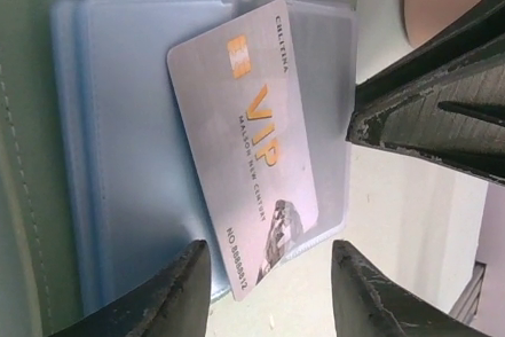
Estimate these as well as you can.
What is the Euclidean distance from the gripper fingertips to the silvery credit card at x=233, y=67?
Close to 55 mm.
